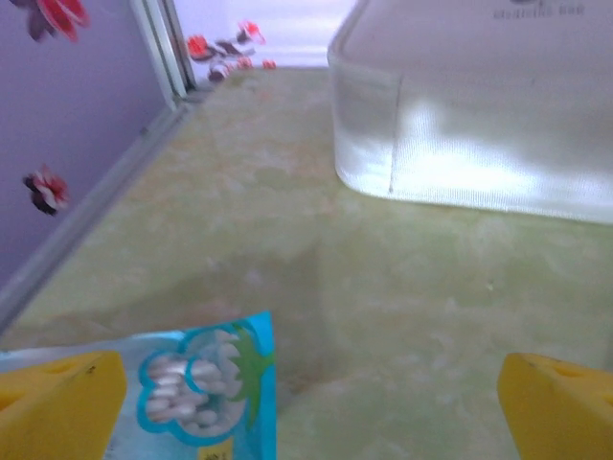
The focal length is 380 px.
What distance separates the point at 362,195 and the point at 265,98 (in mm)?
189

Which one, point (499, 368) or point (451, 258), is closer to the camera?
point (499, 368)

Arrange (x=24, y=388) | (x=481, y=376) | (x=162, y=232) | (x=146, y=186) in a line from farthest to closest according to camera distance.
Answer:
(x=146, y=186) → (x=162, y=232) → (x=481, y=376) → (x=24, y=388)

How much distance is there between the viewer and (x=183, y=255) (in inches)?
9.77

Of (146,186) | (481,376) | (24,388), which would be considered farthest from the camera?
(146,186)

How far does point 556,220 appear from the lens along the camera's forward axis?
0.24 metres

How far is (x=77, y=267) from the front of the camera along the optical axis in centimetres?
24.8

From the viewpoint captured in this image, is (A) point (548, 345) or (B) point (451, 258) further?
(B) point (451, 258)

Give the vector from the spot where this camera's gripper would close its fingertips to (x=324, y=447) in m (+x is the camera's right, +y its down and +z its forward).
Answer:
(0.007, 0.064, 0.066)

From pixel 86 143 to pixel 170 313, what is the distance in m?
0.24

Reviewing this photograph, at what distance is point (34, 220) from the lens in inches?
12.36

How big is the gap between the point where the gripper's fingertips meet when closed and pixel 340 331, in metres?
0.11

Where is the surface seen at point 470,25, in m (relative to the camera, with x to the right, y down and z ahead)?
(0.104, -0.130, 0.237)

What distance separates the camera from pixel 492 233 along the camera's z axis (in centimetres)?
23.9

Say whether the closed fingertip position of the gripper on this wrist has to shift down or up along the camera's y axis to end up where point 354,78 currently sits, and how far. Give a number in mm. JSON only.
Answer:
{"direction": "up", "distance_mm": 115}

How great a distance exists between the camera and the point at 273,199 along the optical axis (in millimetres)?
280

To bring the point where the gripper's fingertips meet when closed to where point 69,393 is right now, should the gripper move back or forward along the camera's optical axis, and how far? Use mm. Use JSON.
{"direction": "back", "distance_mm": 20}

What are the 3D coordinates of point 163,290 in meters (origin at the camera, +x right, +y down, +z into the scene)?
(-0.087, 0.037, 0.229)

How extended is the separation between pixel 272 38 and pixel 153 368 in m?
0.39

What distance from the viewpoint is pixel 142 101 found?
0.43 metres

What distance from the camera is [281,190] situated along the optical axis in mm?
287

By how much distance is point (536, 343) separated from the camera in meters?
0.19

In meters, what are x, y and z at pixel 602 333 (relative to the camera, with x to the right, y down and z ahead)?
(0.149, 0.052, 0.187)

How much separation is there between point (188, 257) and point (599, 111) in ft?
0.81

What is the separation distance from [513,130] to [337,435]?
17.8 centimetres

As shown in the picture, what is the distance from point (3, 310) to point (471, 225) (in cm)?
31.7

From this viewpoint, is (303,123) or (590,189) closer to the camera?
(590,189)
